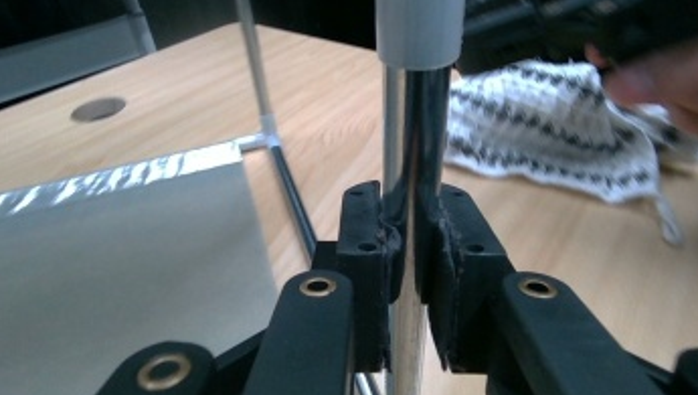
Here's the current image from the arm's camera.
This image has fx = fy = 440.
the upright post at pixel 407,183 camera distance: 8.5 centimetres
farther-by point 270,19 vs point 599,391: 130.1 centimetres
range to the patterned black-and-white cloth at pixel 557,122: 28.9 centimetres
